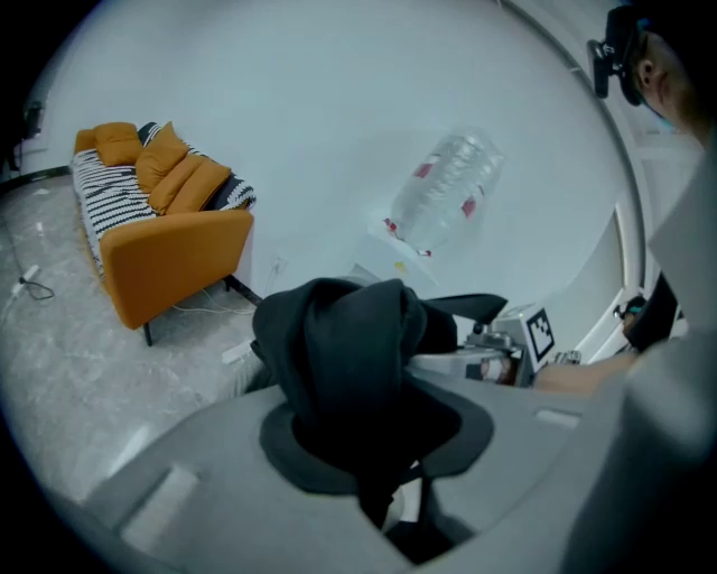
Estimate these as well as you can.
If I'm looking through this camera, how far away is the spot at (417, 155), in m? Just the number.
0.582
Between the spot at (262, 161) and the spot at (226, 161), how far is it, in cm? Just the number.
24.1
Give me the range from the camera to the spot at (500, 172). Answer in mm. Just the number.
412
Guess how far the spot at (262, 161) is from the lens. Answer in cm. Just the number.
62.7
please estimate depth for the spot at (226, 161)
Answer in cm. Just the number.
61.8
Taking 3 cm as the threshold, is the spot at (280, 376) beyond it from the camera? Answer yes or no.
Yes
